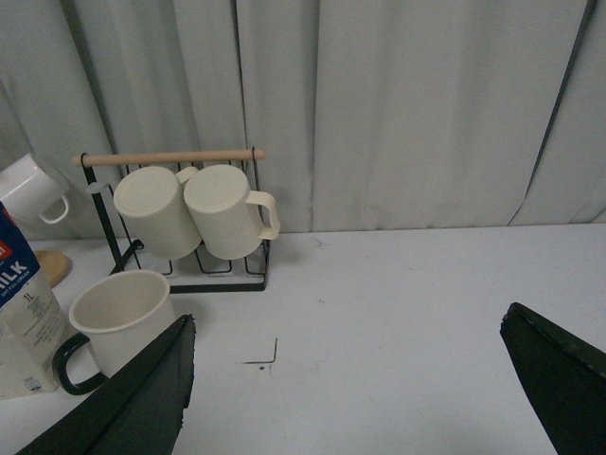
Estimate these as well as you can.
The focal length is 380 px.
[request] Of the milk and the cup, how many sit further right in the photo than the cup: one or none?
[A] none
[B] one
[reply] [A] none
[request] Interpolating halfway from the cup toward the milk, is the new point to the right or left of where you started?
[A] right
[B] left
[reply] [B] left
